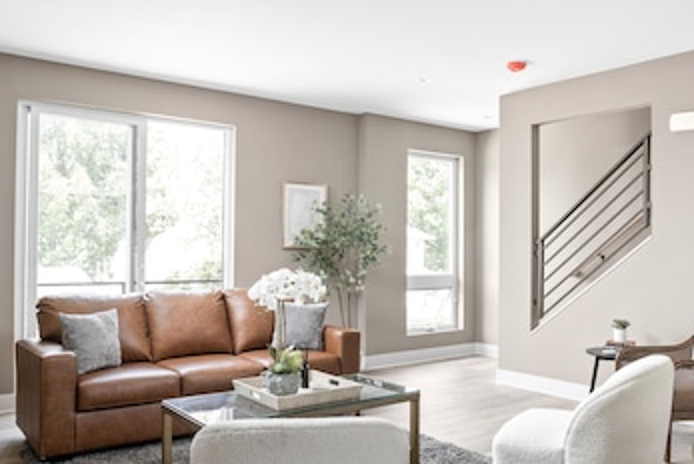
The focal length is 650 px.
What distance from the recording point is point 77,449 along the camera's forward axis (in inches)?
152

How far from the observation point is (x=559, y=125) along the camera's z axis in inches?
265

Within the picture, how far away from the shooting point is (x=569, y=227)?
6226 millimetres

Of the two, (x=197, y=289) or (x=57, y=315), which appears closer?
(x=57, y=315)

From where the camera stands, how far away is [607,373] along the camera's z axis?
490 cm

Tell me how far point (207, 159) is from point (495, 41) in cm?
288

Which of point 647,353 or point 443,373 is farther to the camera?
point 443,373

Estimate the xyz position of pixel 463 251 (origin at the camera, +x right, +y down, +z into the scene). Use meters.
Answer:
(1.39, 0.23, 7.64)

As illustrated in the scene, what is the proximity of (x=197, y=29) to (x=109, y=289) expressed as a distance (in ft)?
7.56

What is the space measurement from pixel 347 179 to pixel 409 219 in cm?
89

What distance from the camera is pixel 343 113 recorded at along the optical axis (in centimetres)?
694

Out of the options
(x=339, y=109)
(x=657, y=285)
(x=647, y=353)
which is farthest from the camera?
(x=339, y=109)

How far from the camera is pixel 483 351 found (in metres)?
7.56

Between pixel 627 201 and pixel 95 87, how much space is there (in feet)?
15.9

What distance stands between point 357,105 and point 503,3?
2.89 meters

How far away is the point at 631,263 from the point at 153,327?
3599 mm

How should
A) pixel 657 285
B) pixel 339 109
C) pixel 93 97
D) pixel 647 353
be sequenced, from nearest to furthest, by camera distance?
pixel 647 353
pixel 657 285
pixel 93 97
pixel 339 109

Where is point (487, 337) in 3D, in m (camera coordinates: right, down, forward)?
(1.67, 1.25, 7.58)

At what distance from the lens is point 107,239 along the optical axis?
5576mm

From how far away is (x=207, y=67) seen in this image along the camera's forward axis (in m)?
5.45

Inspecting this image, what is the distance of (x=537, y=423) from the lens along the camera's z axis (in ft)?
9.37

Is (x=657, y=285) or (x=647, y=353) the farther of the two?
(x=657, y=285)

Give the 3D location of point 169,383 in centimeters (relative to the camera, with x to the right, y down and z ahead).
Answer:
(-110, 95, 418)
